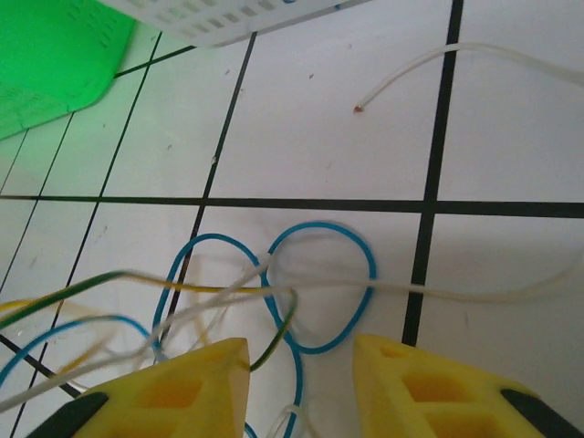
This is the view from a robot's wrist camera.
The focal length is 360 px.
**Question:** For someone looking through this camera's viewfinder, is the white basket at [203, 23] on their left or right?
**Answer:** Left

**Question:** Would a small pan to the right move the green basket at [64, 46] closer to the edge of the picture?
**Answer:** Yes

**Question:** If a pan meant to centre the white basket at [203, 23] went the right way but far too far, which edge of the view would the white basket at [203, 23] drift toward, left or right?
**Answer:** Right

